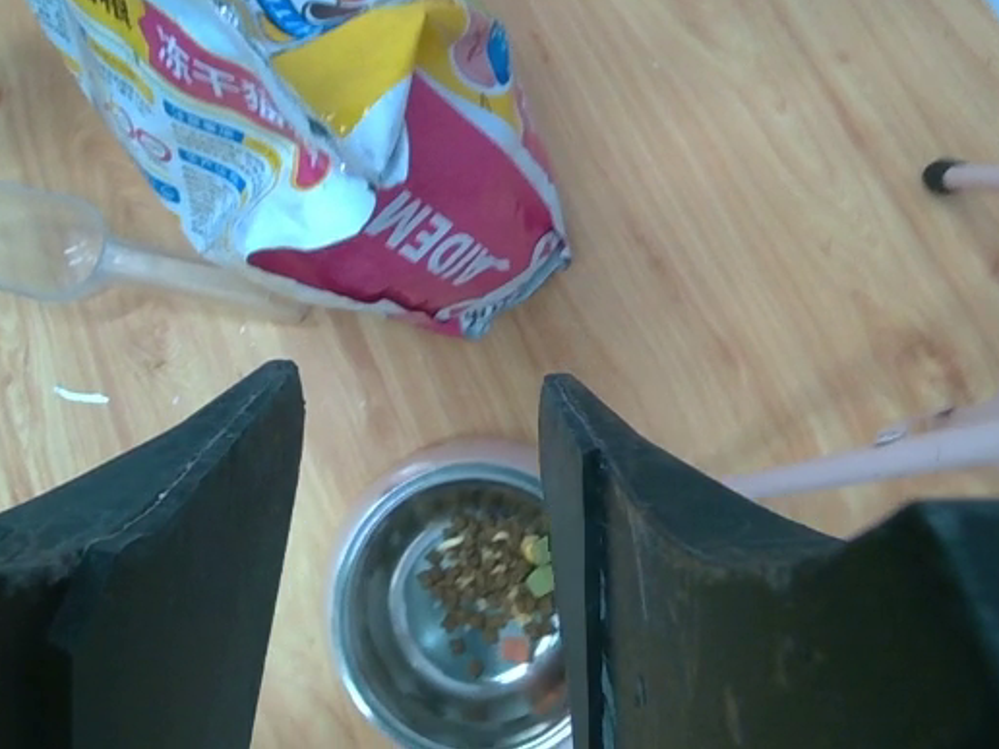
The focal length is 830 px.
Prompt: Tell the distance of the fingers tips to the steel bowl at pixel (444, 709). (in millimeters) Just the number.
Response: 306

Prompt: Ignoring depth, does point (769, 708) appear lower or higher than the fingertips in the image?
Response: lower

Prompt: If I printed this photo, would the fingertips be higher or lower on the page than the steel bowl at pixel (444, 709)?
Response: higher

